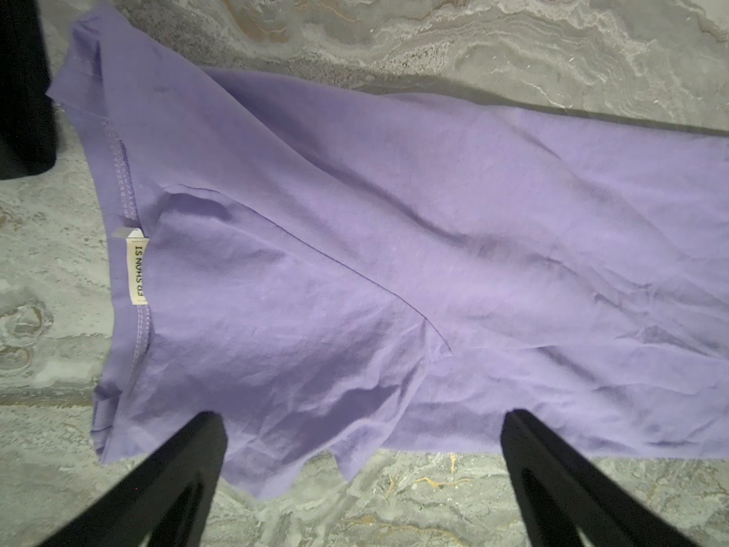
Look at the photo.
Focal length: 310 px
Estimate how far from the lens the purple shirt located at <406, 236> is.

19.7 cm

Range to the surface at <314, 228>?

18.4 cm

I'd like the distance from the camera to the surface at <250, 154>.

16.5 cm

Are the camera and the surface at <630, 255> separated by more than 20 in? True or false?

false

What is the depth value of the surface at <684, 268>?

21.9 cm

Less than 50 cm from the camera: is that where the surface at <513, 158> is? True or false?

true

